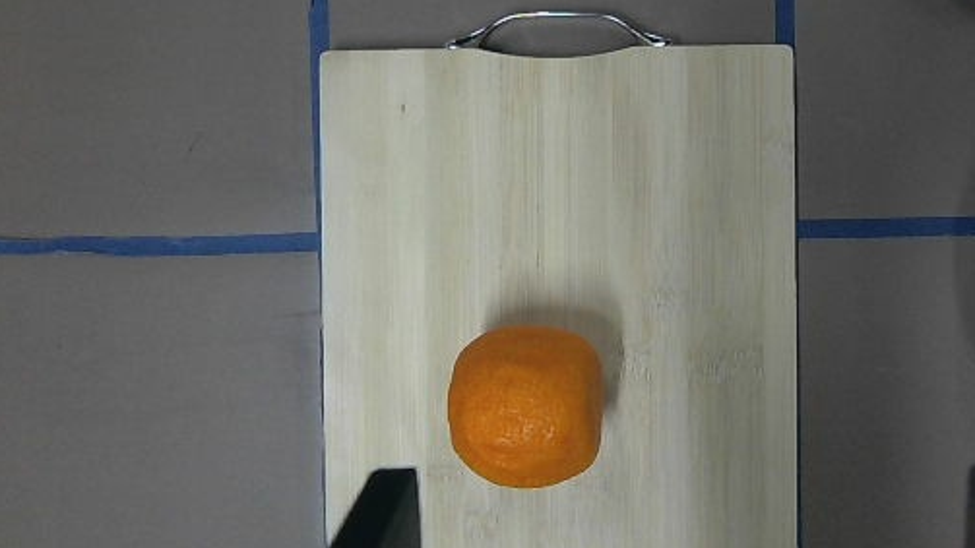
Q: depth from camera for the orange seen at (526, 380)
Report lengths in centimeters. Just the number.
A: 39.5
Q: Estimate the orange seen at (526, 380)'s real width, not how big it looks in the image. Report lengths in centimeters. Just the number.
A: 6.9
